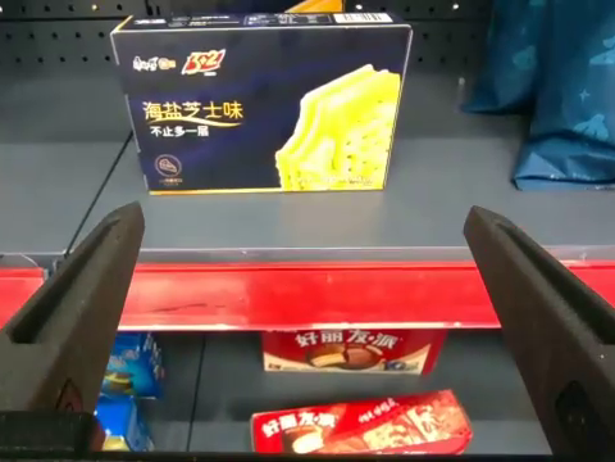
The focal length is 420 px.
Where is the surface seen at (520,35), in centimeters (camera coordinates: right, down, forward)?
(17.0, -15.7, 34.4)

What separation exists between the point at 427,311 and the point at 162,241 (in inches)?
6.46

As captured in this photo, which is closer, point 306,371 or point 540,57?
point 540,57

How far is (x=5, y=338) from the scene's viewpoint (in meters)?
0.070

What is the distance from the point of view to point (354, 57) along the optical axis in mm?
252

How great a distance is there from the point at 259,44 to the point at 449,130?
7.75 inches

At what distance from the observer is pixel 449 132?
0.365m

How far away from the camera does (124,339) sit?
20.53 inches

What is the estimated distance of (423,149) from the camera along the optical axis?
342 mm

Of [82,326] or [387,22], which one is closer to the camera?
[82,326]

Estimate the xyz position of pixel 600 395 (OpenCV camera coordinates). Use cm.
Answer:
(4.9, 2.8, 7.4)

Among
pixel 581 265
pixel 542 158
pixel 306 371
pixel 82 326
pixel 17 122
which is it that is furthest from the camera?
pixel 306 371

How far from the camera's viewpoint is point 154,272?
23.5 cm

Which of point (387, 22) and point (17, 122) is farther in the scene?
point (17, 122)

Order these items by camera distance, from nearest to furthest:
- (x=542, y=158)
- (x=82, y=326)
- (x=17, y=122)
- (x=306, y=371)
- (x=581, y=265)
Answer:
(x=82, y=326), (x=581, y=265), (x=542, y=158), (x=17, y=122), (x=306, y=371)

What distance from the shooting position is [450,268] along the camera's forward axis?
24.6cm

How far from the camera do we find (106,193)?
0.279m

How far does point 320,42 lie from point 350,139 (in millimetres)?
62

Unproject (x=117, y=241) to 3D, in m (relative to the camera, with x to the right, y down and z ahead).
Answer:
(-0.046, 0.003, 0.098)

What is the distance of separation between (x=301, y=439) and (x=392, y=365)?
21.4 cm

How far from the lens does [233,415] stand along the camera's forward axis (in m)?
0.586

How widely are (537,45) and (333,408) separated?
16.19 inches

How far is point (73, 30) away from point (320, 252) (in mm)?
397
